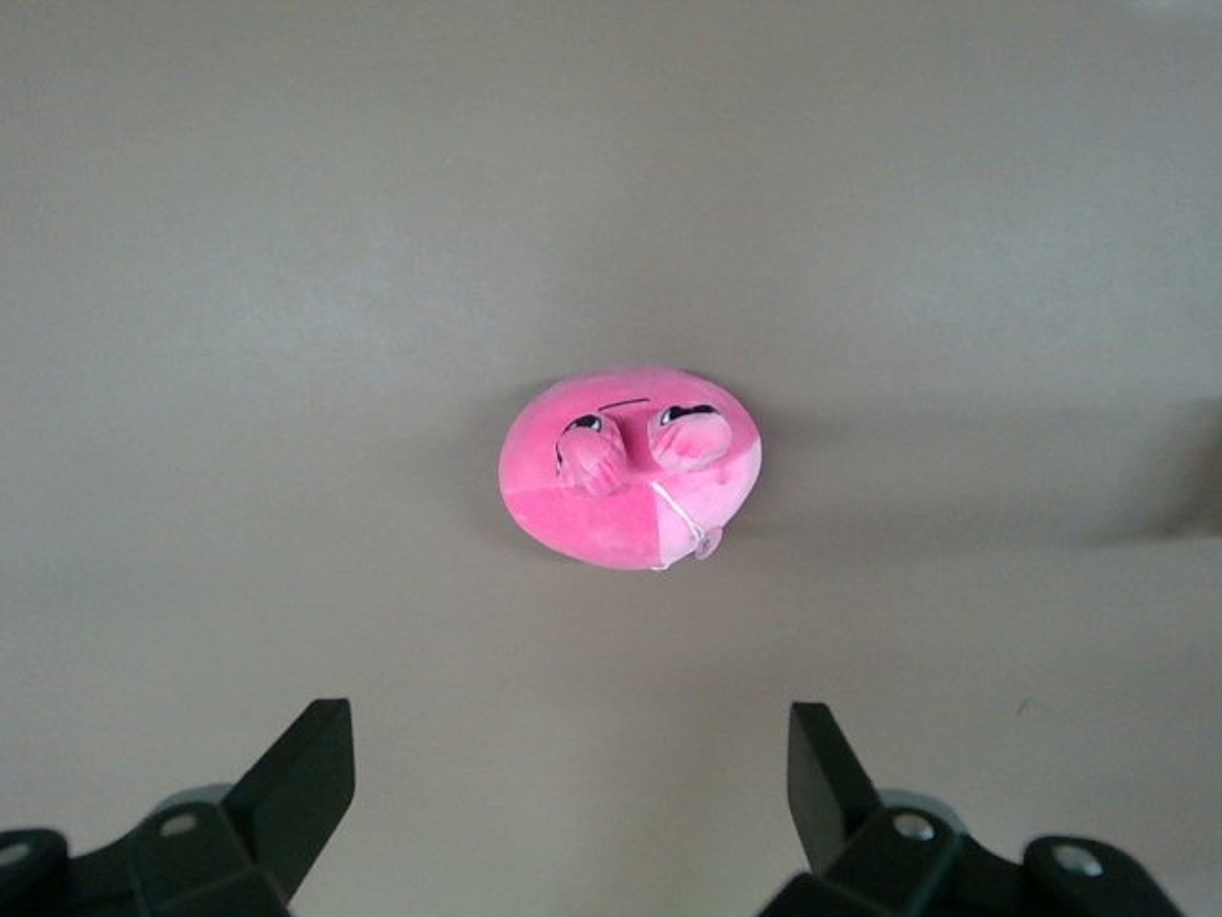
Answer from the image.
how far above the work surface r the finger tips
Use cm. around 46.3 cm
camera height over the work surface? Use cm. around 61.7 cm
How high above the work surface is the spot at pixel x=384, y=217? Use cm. around 0.0 cm
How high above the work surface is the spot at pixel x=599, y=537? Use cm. around 12.2 cm
